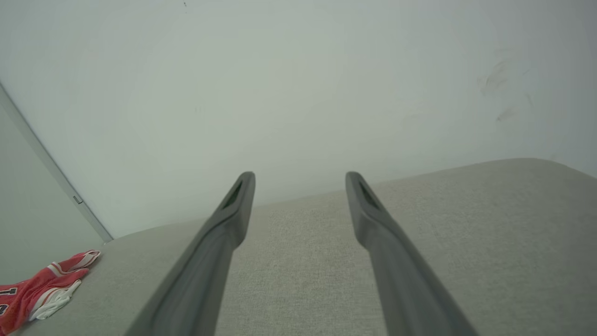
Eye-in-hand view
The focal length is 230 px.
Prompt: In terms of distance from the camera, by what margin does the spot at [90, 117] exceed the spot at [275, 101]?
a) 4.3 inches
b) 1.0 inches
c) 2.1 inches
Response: a) 4.3 inches

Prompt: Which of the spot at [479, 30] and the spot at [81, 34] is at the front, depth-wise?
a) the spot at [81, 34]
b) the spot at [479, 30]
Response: b) the spot at [479, 30]

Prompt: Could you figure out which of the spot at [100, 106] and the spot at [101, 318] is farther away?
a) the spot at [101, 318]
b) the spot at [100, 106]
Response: b) the spot at [100, 106]

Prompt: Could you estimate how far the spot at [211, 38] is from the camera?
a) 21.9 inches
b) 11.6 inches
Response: a) 21.9 inches

